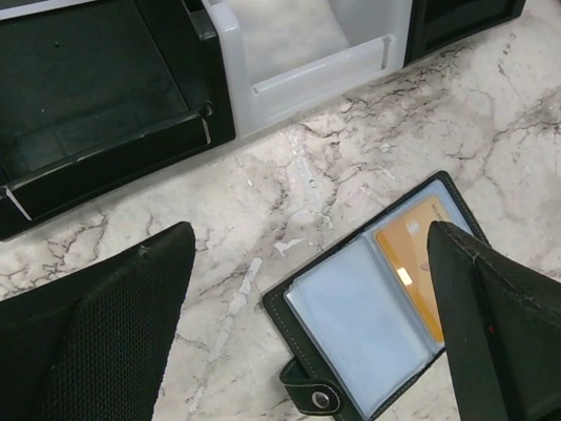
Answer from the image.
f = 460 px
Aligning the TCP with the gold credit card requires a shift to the right.
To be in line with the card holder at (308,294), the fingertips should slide 0.7 cm to the left.
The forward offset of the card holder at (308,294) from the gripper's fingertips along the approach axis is 3.8 cm.
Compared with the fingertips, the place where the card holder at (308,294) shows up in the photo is lower.
